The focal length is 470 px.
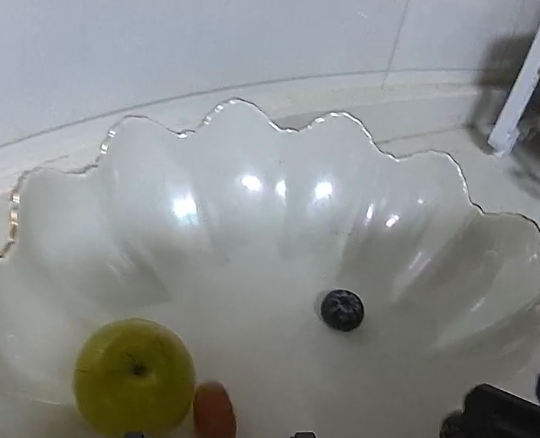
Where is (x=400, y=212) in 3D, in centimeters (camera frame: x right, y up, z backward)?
(7.4, 0.6, -26.3)

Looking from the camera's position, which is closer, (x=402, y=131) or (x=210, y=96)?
(x=210, y=96)

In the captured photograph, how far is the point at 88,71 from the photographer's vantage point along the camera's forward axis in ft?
0.748

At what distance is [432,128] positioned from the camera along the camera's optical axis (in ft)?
1.407

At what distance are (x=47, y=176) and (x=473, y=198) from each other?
0.317 metres

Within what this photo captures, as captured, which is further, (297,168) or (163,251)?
(297,168)

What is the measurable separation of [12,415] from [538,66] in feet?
1.435

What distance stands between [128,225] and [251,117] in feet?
0.299

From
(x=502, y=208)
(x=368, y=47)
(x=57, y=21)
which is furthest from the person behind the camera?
(x=502, y=208)

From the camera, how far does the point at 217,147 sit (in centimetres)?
25.3

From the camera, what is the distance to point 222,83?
0.288 metres

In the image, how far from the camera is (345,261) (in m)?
0.262

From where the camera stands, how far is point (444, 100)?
0.414 metres

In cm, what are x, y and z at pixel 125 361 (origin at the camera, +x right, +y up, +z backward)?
(-5.1, -4.9, -15.3)

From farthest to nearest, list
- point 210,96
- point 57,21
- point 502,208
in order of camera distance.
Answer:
point 502,208
point 210,96
point 57,21

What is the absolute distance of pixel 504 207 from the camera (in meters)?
0.370

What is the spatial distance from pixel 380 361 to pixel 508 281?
0.083m

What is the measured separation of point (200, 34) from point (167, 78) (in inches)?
1.26

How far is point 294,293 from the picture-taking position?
24.5cm

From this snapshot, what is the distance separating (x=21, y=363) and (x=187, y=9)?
196 millimetres

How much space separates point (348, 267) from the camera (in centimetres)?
26.1

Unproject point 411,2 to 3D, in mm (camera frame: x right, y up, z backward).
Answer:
(111, 172, -327)

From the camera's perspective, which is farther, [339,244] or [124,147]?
[339,244]
